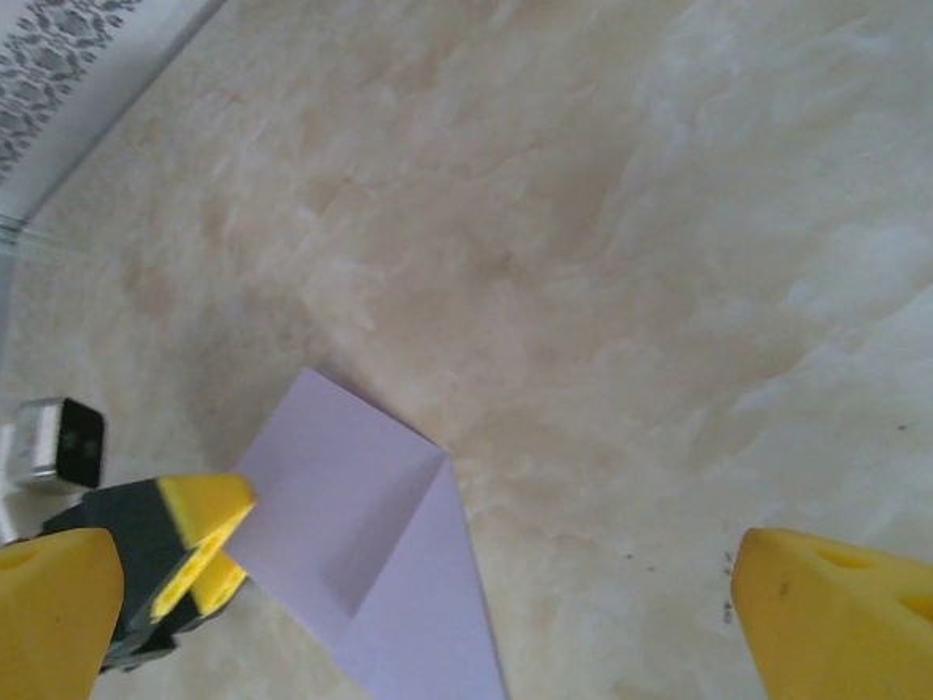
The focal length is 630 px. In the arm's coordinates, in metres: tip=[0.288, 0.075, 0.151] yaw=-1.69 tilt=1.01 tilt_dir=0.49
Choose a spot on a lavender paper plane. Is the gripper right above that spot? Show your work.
Lavender paper plane: pixel (355, 536)
Going straight down, the gripper lands at: (732, 541)
Gap right in the image ≈ -0.153 m
Gap up in the image ≈ 0.001 m
Image right, in the arm's axes = (cos(yaw), sin(yaw)) = (cos(-1.69), sin(-1.69)) = (-0.119, -0.993)
Image up, in the arm's axes = (-sin(yaw), cos(yaw)) = (0.993, -0.119)
Move = gap right * image right + gap up * image up = -0.153 * (-0.119, -0.993) + 0.001 * (0.993, -0.119) = (0.019, 0.152) m
Goal = tip + move = (0.288, 0.075) + (0.019, 0.152) = (0.307, 0.227) m
Length of the move = sqrt(0.019^2 + 0.152^2) = 0.153 m
Lined up (within 0.02 m)? 0.153 >= 0.02, so no
